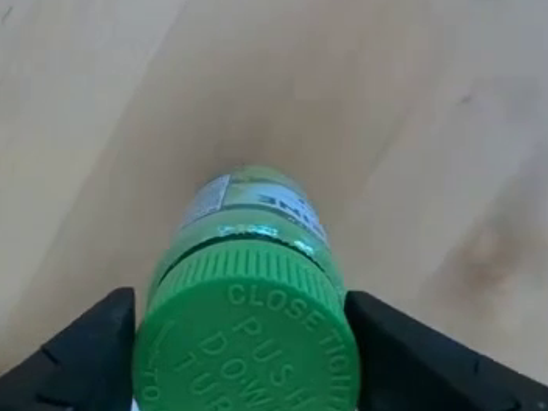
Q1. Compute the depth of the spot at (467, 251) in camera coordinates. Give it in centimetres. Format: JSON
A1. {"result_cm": 21.6}

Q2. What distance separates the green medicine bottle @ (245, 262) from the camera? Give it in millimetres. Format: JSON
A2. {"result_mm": 95}

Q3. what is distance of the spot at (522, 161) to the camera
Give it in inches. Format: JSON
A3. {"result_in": 8.3}

